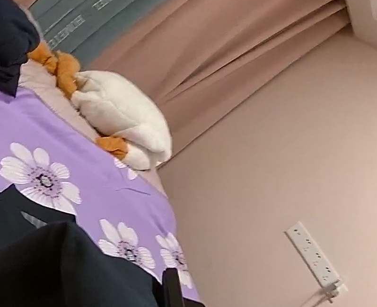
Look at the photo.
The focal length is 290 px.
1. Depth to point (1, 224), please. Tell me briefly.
Estimated at 14.2 inches.
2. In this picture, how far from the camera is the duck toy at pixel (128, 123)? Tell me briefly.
Its depth is about 39.9 inches.
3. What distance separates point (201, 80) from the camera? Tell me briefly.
Maybe 68.3 inches.
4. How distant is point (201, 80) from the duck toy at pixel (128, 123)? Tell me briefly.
Roughly 33.3 inches.
